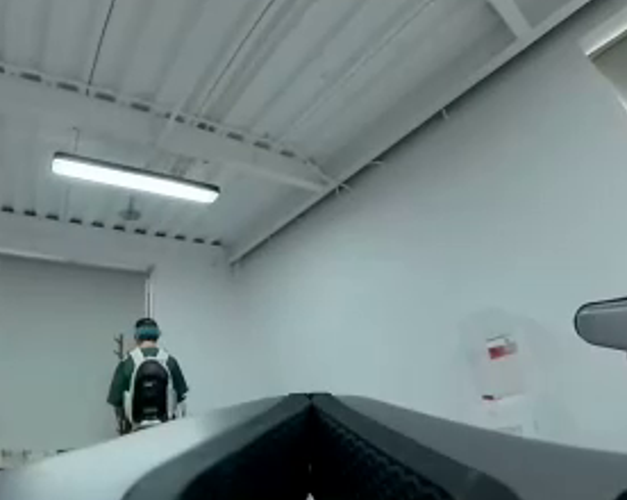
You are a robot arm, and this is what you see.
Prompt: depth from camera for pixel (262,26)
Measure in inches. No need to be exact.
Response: 67 inches

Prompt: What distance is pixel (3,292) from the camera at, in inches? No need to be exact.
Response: 114 inches

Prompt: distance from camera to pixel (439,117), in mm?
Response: 2383 millimeters

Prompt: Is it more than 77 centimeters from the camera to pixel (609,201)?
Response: yes

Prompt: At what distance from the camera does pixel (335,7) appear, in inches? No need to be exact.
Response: 65 inches

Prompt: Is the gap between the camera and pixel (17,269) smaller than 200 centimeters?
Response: no

